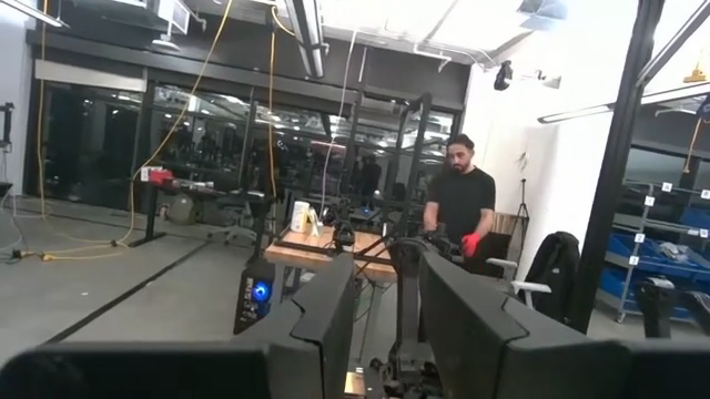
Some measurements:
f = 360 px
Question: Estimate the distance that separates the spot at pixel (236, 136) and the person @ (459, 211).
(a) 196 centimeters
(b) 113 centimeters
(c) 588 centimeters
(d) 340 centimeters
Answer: (d) 340 centimeters

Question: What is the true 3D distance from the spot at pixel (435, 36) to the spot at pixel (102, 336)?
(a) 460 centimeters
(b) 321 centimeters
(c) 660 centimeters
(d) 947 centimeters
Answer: (a) 460 centimeters

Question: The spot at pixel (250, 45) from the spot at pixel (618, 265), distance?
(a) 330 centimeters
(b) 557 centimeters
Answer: (b) 557 centimeters

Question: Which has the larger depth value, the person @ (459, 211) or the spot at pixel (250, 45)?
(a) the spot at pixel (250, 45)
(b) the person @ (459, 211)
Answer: (a) the spot at pixel (250, 45)

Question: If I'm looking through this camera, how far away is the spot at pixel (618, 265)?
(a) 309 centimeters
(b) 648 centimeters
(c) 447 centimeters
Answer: (c) 447 centimeters

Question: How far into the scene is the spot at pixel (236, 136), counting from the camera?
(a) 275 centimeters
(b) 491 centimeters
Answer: (b) 491 centimeters

